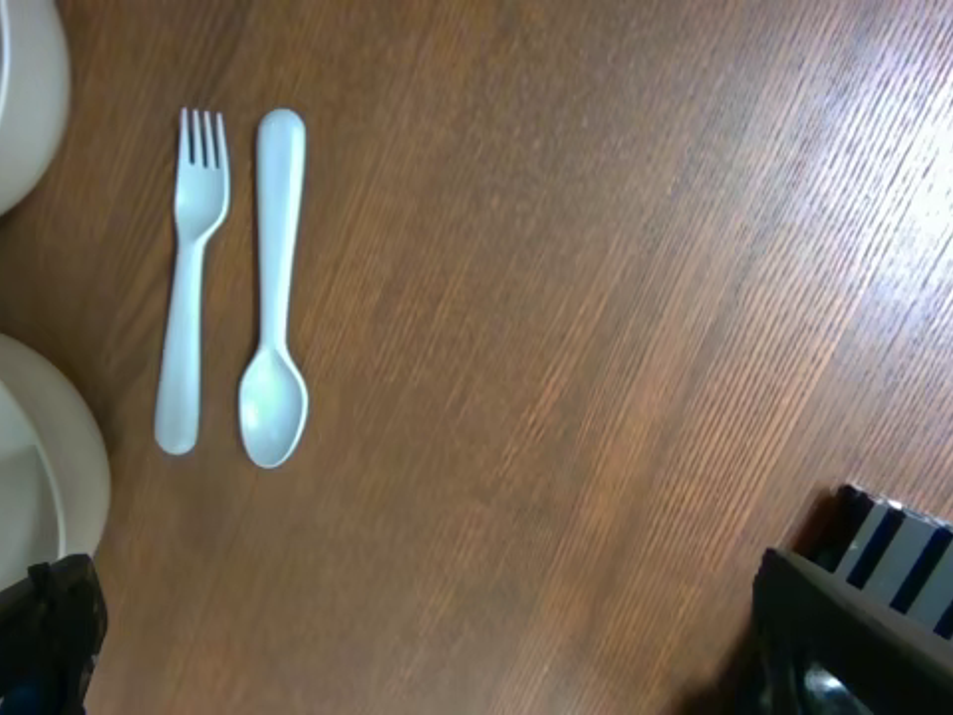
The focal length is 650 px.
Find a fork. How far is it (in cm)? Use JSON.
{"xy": [203, 185], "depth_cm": 29.4}
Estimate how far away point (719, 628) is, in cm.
29.8
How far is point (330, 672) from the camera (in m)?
0.330
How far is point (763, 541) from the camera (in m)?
0.289
